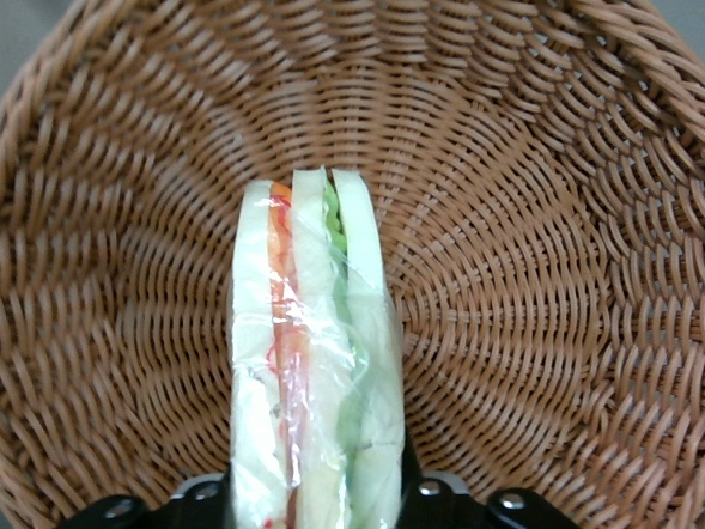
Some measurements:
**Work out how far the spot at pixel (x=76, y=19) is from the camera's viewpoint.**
0.161 m

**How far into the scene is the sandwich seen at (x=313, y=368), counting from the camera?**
0.128 m

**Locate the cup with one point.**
not found

